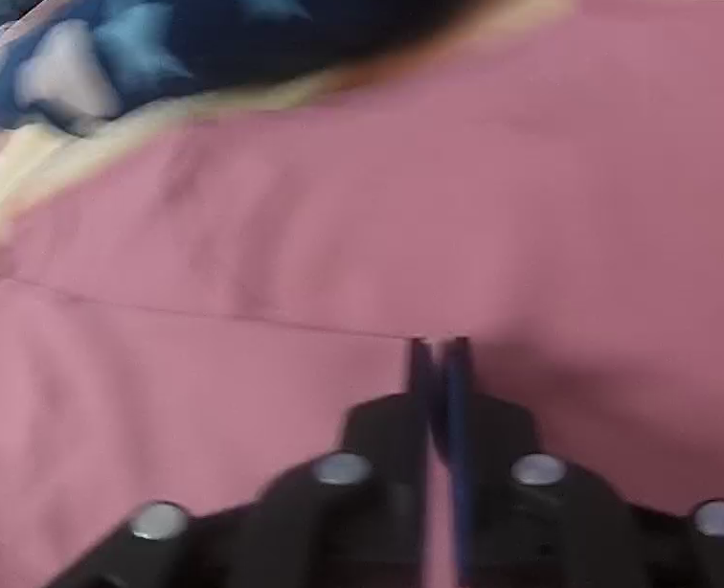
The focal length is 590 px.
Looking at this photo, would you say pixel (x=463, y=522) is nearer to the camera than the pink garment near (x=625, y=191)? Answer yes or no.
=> Yes.
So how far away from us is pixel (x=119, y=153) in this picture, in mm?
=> It's roughly 277 millimeters from the lens.
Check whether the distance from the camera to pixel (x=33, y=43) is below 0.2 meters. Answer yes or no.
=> No.
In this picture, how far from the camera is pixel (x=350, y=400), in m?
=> The camera is 0.144 meters from pixel (x=350, y=400).
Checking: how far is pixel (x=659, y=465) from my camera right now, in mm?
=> About 97 millimeters from the camera.
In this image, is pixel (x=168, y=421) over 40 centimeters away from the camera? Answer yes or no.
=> No.
